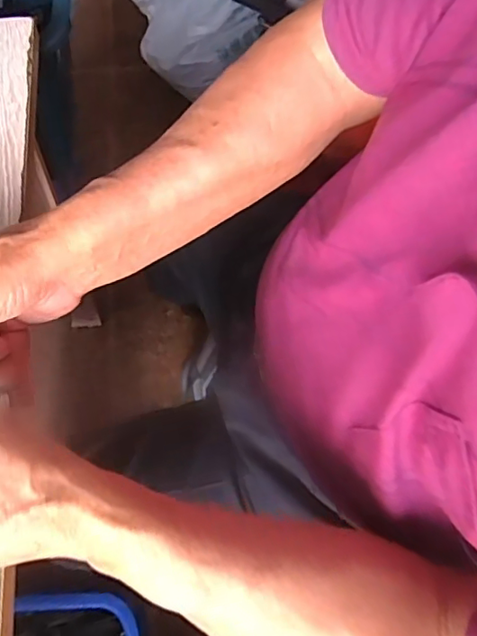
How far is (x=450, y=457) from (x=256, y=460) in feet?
0.761

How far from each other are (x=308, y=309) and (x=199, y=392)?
62.7cm

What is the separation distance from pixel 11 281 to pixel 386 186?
20.6cm

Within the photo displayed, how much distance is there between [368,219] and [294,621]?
211 millimetres

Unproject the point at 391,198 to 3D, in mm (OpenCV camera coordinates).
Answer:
(79, -66, 292)

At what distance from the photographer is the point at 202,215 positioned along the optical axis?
1.119 feet

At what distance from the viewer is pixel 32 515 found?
0.262 metres

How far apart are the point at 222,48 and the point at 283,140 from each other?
1019 millimetres

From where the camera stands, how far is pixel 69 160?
120.3 centimetres

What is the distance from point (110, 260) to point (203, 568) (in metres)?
0.168

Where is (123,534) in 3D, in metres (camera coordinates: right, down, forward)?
(-0.059, 0.102, 0.283)

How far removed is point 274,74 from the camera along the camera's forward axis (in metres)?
0.325

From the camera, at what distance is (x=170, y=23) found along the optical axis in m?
1.190

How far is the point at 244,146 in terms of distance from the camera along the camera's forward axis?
12.81 inches

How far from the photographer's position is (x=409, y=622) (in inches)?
12.92

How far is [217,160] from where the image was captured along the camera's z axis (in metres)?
0.321

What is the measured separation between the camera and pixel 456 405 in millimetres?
282

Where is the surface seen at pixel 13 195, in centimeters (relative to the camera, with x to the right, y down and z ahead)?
(-17.8, -9.8, 39.8)
